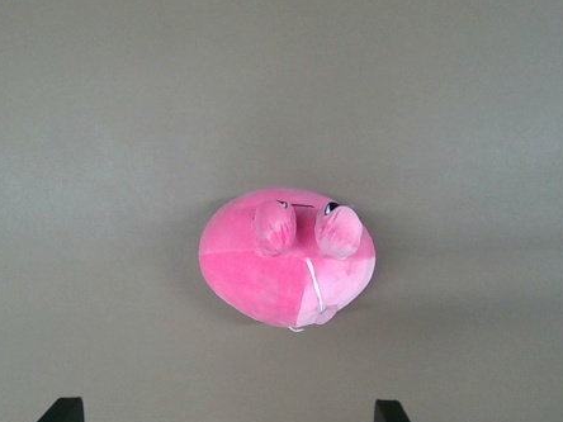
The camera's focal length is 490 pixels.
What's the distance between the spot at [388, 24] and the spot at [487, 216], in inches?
About 10.4 in.
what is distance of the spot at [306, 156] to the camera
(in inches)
About 24.0 in.
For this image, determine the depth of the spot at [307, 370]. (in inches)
About 23.9 in.
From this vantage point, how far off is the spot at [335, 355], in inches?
About 24.0 in.
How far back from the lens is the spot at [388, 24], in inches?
About 24.3 in.
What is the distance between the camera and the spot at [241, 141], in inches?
About 23.8 in.
